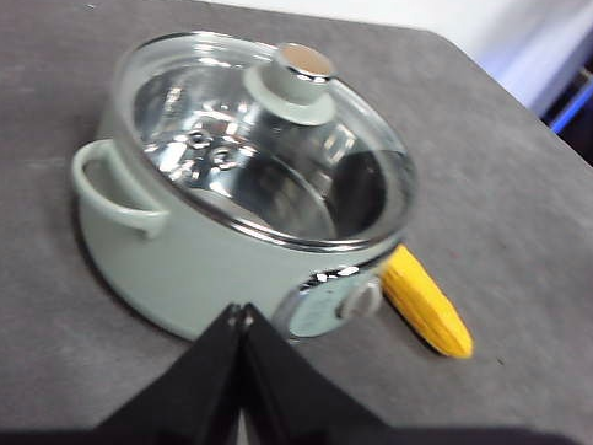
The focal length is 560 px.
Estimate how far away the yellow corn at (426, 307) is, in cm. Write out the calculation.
True size ~ 3.9 cm
Endpoints: (409, 321), (444, 294)
Size in pixels = sqrt((444 - 409)**2 + (321 - 294)**2) = 44 px
Depth = focal length * true size / size in pixels = 560 * 3.9 / 44 = 49.6 cm
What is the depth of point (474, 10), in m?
1.184
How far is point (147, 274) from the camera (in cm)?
36.7
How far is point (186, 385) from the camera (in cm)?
9.1
